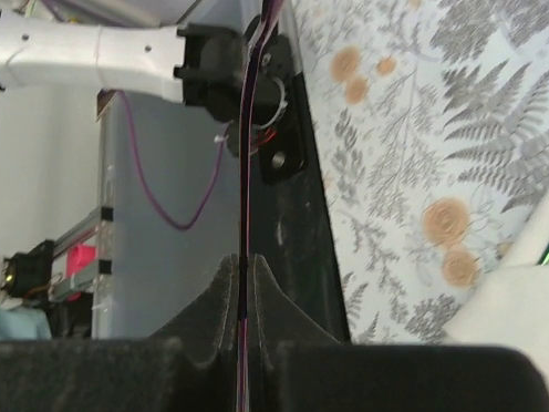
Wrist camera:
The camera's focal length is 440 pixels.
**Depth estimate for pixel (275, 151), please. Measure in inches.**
21.2 inches

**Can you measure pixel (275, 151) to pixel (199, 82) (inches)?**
5.4 inches

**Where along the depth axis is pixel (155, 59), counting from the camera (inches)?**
16.9 inches

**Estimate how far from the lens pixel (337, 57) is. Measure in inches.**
19.6 inches

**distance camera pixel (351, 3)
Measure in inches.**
19.6 inches

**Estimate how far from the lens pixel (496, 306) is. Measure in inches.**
11.9 inches

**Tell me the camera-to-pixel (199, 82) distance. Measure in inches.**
17.2 inches

